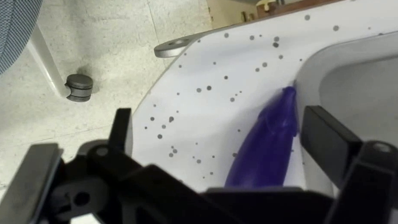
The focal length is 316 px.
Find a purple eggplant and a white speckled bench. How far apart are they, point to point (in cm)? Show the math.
Purple eggplant: pixel (265, 142), depth ≈ 17.9 cm
White speckled bench: pixel (188, 108), depth ≈ 21.0 cm
Difference across the image ≈ 4.5 cm
Depth difference = 21.0 - 17.9 = 3.1 cm
Straight-line distance = √(difference across the image² + depth difference²) = √(4.5² + 3.1²) = 5.5 cm
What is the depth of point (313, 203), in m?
0.09
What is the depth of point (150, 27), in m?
0.79
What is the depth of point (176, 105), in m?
0.21
